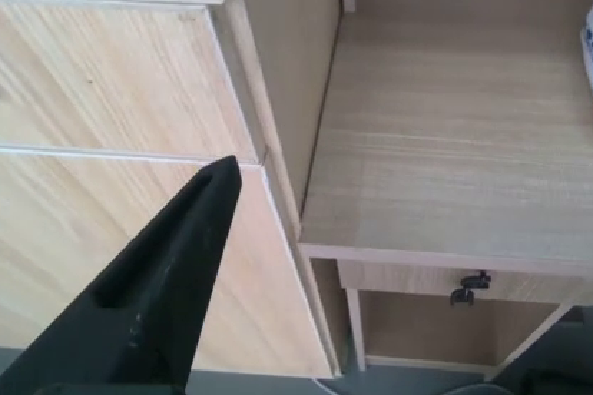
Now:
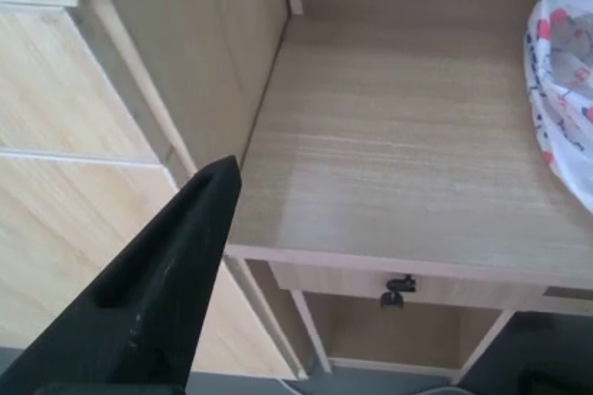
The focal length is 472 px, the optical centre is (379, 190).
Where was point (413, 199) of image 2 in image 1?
[486, 196]
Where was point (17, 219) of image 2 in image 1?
[92, 221]
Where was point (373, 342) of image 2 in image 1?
[409, 340]
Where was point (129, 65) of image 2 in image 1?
[245, 63]
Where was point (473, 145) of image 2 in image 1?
[540, 141]
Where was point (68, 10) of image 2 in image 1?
[208, 8]
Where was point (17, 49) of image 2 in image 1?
[144, 48]
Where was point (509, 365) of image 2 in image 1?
[542, 361]
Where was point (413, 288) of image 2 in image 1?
[486, 284]
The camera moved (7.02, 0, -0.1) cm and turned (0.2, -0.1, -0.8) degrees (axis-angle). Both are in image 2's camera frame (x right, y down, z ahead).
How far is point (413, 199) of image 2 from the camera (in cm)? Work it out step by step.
Match in image 1: (486, 196)
Lens distortion: small
Without the rotation = (486, 196) rotated by (-0.2, 0.1, 0.8) degrees = (487, 199)
Shift in x = 487 - 413 = 74 px
Pixels from centre = 487 - 379 = 108 px
Depth = (focal length × move right - pixels from centre × move ahead) / shift = (472 × 7.02 - 108 × (-0.1)) / 74 = (3313.44 - (-10.8)) / 74 = 3324.24 / 74 = 44.9 cm
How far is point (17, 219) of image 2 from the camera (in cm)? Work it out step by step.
Match in image 1: (92, 221)
Lens distortion: too large to triangulate
Depth by eye ≈ 42.4 cm
